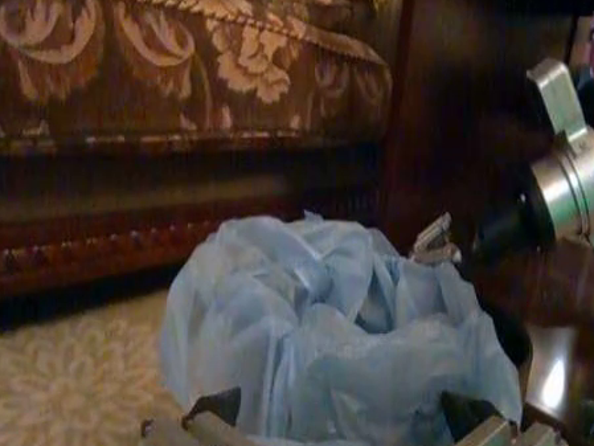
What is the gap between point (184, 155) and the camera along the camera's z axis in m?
0.878

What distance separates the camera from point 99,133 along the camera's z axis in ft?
2.201

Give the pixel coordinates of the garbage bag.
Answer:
(328, 320)

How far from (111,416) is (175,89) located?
401 millimetres

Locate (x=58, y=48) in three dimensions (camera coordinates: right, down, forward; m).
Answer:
(-0.327, -0.179, 0.623)

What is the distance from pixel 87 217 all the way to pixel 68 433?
0.972 feet

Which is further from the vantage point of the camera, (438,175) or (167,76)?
(438,175)

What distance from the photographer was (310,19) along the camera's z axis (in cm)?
123.6

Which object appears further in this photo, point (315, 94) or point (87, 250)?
point (315, 94)

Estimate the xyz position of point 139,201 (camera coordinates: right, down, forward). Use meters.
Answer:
(-0.296, -0.029, 0.834)

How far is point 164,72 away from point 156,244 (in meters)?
0.257

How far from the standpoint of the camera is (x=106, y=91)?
26.37 inches

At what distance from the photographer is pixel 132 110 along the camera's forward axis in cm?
70.1

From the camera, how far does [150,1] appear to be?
2.356 feet

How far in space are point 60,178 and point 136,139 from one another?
0.136m

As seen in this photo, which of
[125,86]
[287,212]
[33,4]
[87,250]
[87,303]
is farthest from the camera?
[287,212]

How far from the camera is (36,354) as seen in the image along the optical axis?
2.343 ft

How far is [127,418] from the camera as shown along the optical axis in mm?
614
